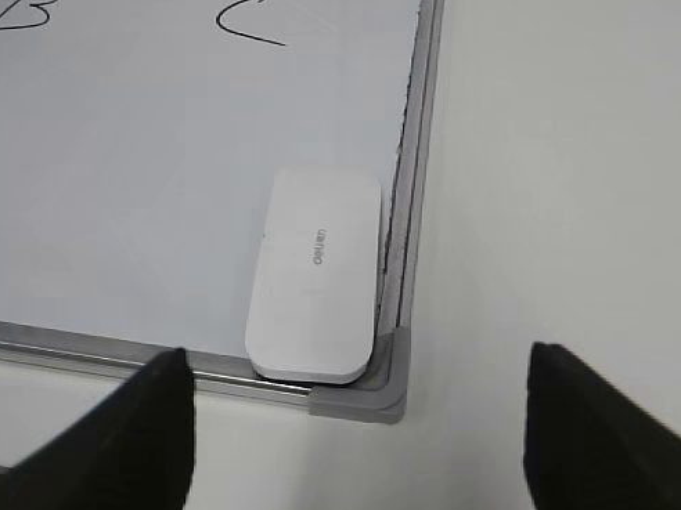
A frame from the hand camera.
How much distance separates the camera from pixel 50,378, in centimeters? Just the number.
35.0
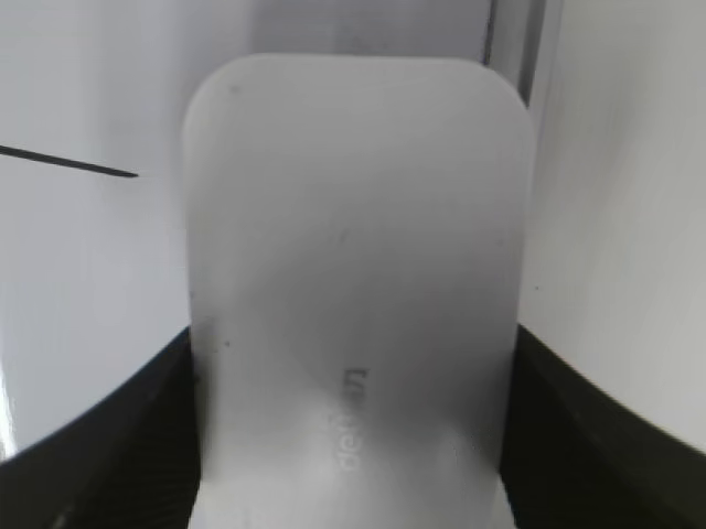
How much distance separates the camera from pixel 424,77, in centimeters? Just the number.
8.9
